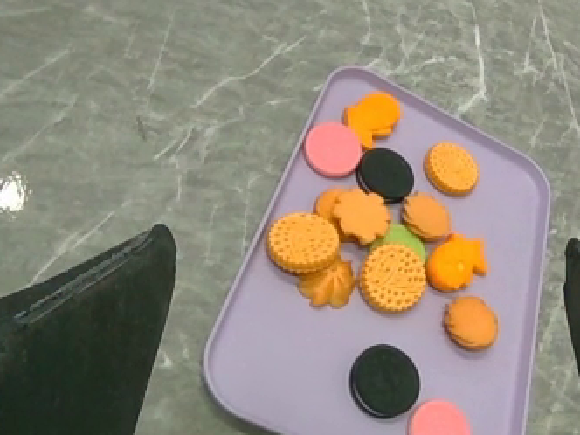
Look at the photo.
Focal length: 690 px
Input: Assuming grippers parked at each side edge of the image and the closer one picks things up, will the right gripper pick up the cookies?
Output: yes
Input: Sorting detections by x ascending, would the cookies come before or after an object sitting exactly at the image centre?
Output: after
